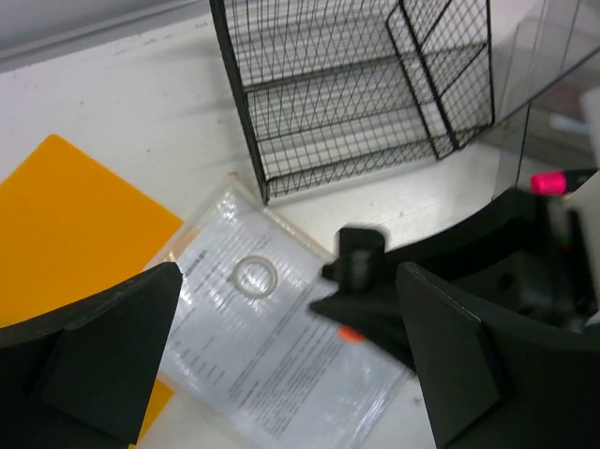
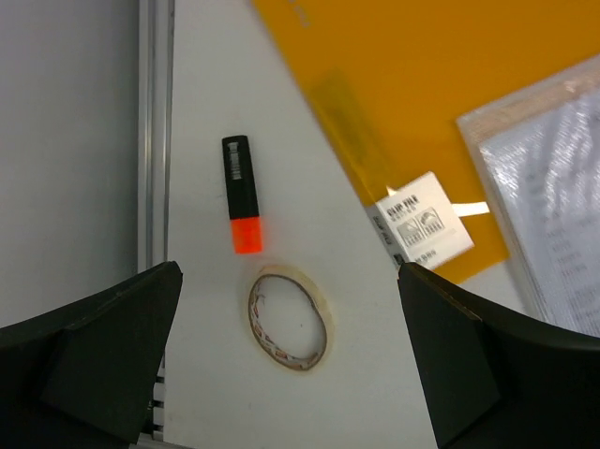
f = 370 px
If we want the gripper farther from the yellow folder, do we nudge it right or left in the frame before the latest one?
right
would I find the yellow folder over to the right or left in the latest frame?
right
